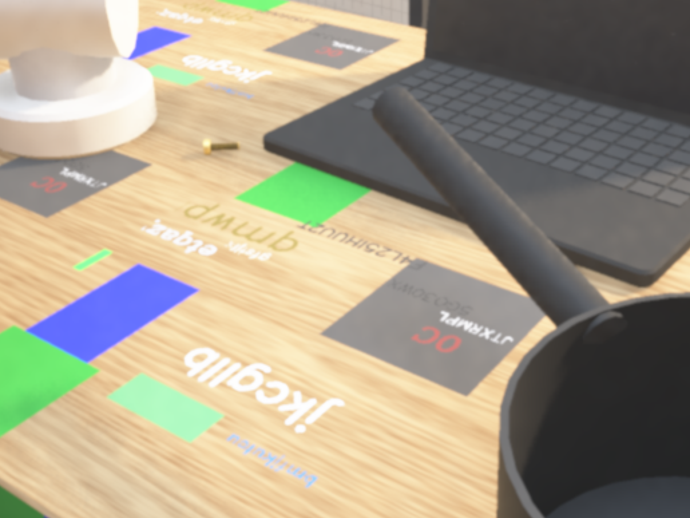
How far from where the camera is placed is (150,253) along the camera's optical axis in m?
0.598

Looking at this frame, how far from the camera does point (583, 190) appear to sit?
2.051 feet

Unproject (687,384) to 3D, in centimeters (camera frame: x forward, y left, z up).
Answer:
(39.6, -13.8, -5.1)

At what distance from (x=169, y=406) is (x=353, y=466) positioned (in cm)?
9.8

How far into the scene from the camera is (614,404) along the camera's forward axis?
1.295 feet

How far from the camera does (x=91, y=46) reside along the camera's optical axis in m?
0.691

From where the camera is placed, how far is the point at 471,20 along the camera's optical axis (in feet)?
2.610

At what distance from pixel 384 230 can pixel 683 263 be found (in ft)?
0.586

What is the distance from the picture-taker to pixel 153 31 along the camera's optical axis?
949mm

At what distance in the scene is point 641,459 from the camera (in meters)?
0.414

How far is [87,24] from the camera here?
2.212 feet

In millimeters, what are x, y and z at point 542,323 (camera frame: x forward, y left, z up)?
(525, -105, -34)

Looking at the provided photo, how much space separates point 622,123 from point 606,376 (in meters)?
0.367

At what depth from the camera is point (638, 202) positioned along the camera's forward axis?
24.01 inches

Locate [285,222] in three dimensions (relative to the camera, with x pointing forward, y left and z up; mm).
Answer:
(625, 37, 23)
